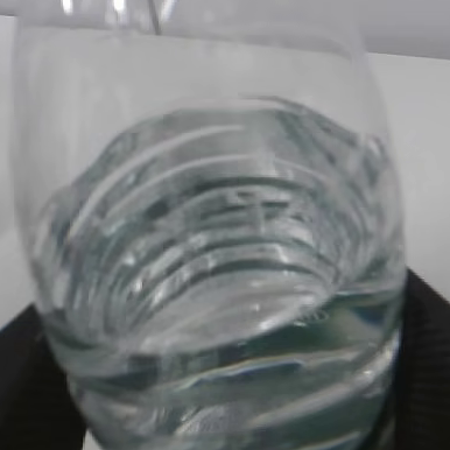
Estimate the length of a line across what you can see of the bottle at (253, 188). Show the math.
Physical span ≈ 20.0 cm
Opposite edges: (15, 188), (398, 188)
Span in pixels = 398 - 15 = 383 px
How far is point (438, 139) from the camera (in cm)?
28.2
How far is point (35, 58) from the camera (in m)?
0.473
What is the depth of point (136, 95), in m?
0.382
